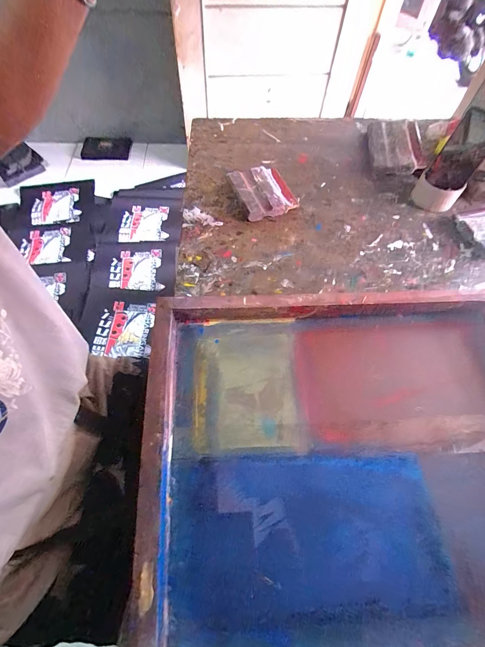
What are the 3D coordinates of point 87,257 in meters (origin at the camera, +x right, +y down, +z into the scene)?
(-0.698, -0.299, 1.359)

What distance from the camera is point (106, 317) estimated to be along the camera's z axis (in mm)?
1208

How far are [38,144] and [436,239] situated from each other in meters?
2.120

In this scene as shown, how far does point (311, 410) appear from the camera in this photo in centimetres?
42.4

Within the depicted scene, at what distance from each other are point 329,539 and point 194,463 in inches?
7.16

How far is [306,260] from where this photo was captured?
55.3 centimetres

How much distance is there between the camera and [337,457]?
389 mm

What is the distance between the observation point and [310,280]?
534 millimetres

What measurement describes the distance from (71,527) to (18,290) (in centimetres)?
29.1

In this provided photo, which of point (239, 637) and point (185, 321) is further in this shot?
point (185, 321)

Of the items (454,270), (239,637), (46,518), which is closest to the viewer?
(239,637)

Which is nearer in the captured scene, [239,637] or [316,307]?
[239,637]

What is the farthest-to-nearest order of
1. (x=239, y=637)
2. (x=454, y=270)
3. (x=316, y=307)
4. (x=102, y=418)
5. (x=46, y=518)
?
(x=454, y=270) > (x=316, y=307) > (x=102, y=418) > (x=46, y=518) > (x=239, y=637)

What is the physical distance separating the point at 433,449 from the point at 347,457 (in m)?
0.118

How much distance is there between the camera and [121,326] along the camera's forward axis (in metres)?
1.193

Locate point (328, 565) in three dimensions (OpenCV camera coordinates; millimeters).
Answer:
(97, 273, 340)

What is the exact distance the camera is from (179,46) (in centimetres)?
134.8

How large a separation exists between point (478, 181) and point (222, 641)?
2.952ft

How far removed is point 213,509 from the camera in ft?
1.186

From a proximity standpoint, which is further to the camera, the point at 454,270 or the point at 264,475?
the point at 454,270

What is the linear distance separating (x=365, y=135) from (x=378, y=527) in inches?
32.76

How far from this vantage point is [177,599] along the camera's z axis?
0.317 meters

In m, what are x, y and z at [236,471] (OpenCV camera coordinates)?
(-0.008, 0.187, 0.381)
